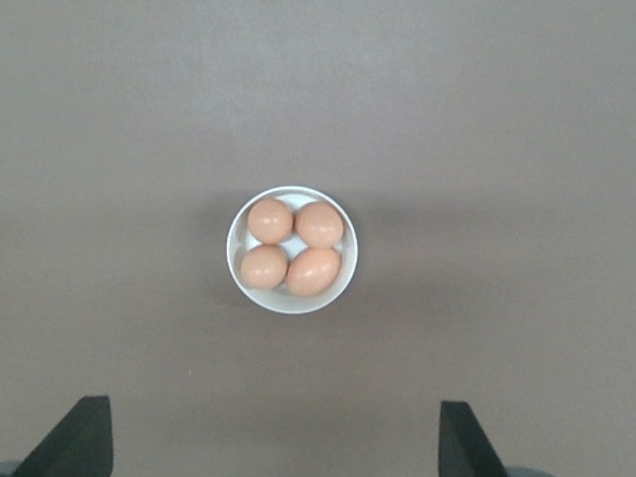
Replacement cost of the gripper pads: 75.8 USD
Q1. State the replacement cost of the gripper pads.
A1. The replacement cost of the gripper pads is 75.8 USD.

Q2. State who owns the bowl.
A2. Can't tell from the photo.

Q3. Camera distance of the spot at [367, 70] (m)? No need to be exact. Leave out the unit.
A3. 0.52

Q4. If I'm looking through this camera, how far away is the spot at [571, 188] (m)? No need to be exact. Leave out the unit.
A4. 0.54

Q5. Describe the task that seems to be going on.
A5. The gripper seems to be positioned to pick up the eggs or the bowl holding them.

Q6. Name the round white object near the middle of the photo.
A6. It is a bowl.

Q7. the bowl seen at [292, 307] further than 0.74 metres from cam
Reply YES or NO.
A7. NO

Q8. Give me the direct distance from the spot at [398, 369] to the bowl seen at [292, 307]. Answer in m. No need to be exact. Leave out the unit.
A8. 0.14

